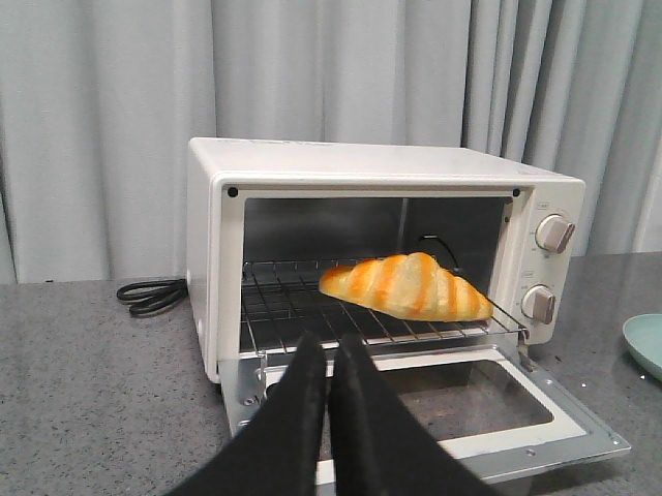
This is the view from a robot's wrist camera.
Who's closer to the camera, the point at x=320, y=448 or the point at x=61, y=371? The point at x=320, y=448
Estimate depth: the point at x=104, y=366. 48.2 centimeters
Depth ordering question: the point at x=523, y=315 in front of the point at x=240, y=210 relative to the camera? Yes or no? No
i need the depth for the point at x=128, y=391 45.0 centimeters
